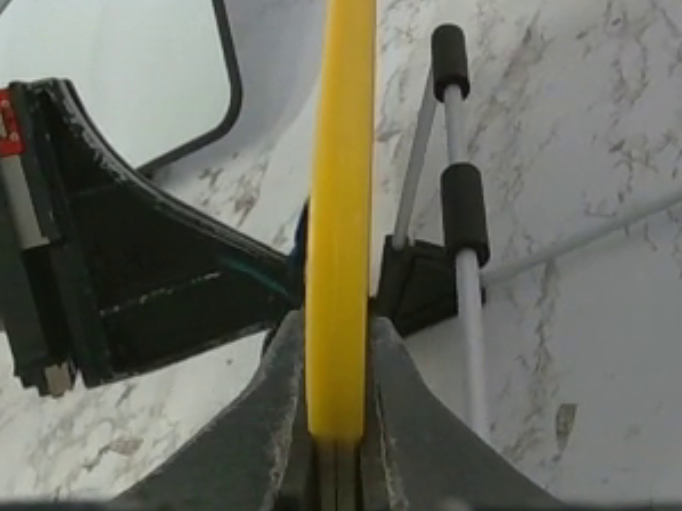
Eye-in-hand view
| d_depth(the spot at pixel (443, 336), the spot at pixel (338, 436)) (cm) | 24.7 |
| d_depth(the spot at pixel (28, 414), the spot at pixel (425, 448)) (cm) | 43.9 |
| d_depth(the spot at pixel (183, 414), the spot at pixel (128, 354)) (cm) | 12.9 |
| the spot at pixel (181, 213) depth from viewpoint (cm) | 29.8 |
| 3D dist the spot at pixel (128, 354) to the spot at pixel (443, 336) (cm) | 11.9 |
